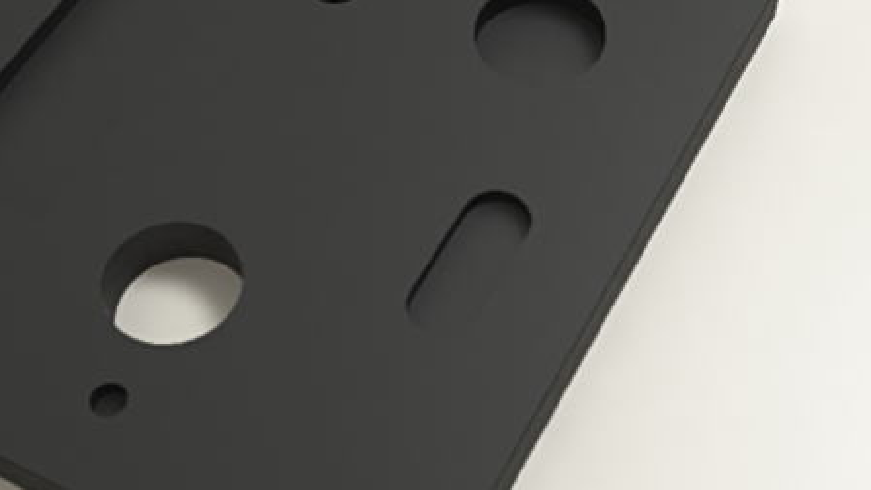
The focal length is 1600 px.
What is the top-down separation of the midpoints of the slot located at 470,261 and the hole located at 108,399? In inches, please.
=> Approx. 3.1 inches
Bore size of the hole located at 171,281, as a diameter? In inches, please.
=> Approx. 1.2 inches
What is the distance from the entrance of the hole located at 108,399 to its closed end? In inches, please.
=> Approx. 0.2 inches
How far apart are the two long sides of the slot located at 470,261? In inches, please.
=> Approx. 0.6 inches
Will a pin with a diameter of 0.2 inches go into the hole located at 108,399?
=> Yes
